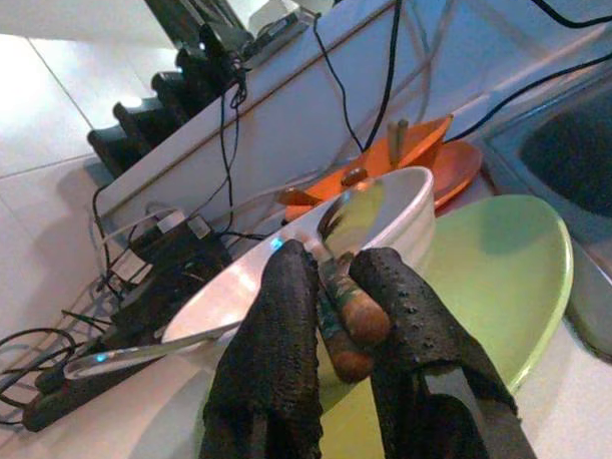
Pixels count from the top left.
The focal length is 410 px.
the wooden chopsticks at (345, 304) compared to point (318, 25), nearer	The wooden chopsticks at (345, 304).
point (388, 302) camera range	7.5 centimeters.
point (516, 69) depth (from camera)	50.5 centimeters.
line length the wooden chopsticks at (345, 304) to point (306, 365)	1.7 centimeters.
